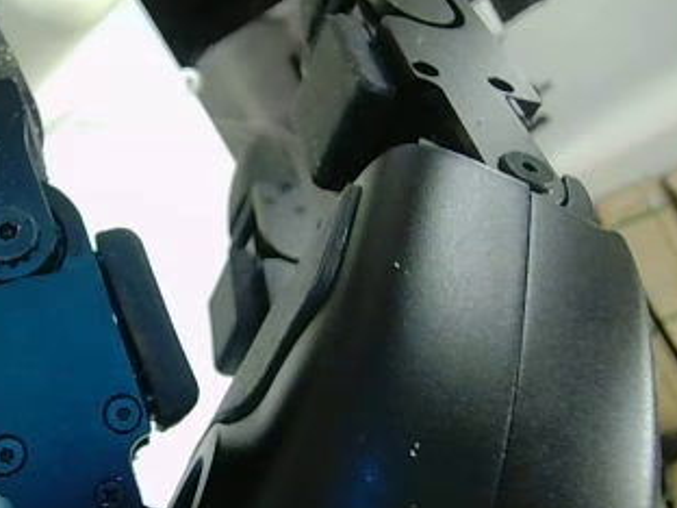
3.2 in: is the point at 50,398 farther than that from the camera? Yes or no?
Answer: no
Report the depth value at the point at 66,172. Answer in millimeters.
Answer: 362 mm
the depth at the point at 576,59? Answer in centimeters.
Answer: 341.3 cm
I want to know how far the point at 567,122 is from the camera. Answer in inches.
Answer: 134.2 in
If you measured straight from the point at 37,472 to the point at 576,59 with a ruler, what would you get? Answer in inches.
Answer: 143.5 in
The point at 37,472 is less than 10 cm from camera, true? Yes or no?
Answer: yes
